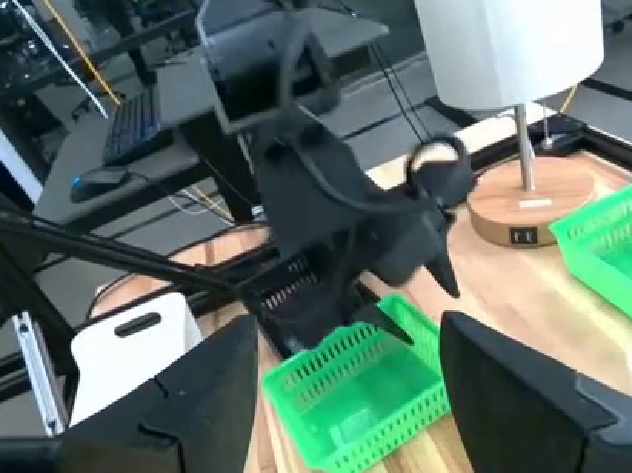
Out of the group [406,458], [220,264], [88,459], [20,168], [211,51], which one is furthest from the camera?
[20,168]

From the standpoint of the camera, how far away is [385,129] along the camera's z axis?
9.517 ft

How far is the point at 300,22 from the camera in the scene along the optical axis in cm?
33.7

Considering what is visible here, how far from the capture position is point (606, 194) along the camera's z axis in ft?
1.900

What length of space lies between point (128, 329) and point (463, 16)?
1.566 ft

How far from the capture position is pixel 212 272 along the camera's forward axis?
64.8 cm

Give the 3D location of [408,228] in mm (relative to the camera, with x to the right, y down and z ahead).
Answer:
(63, -6, 342)

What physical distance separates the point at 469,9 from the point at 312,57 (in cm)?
18.7

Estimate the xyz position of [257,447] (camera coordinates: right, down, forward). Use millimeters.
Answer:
(-55, 198, 457)

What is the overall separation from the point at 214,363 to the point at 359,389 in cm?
42.2

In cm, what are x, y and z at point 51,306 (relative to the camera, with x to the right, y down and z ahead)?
(-32.7, 8.6, 60.1)

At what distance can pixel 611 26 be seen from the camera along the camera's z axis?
3068 millimetres

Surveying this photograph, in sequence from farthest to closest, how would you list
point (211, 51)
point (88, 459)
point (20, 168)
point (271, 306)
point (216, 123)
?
point (20, 168), point (216, 123), point (271, 306), point (211, 51), point (88, 459)

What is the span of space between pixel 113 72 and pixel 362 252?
11.188ft

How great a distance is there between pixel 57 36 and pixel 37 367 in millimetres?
3197

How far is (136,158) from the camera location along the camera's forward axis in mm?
1039

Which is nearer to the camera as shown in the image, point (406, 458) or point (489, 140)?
point (406, 458)

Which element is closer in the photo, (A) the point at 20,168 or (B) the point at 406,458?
(B) the point at 406,458

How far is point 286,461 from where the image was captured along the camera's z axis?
43.5 centimetres

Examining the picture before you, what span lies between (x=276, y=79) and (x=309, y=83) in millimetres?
25

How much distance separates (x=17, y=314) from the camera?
22.85 inches

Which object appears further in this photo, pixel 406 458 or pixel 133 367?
pixel 133 367

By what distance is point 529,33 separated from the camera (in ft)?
1.411
